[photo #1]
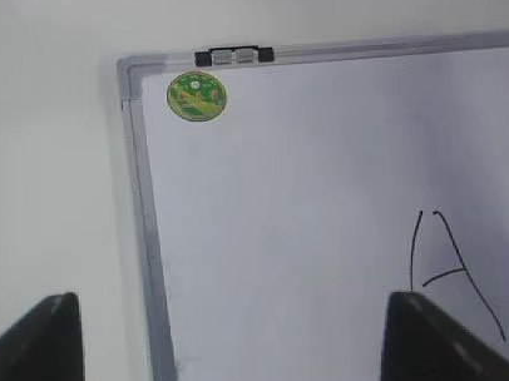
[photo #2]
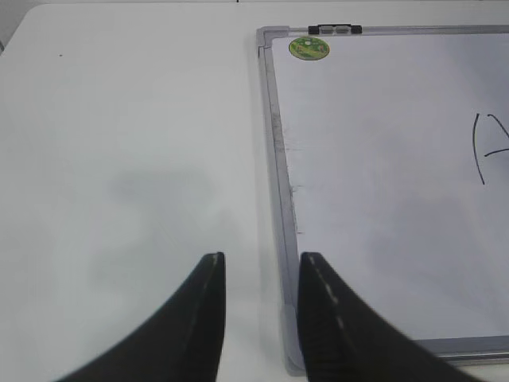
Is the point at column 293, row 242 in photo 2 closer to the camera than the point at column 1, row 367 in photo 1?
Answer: no
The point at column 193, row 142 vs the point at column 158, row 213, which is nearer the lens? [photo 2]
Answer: the point at column 158, row 213
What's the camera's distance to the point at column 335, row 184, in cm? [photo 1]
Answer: 54.5 centimetres
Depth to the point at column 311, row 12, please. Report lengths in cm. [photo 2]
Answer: 60.6 centimetres
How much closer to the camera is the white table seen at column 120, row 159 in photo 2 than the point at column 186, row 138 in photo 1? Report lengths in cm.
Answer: 12.7 centimetres
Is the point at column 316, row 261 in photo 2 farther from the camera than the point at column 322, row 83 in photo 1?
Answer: no
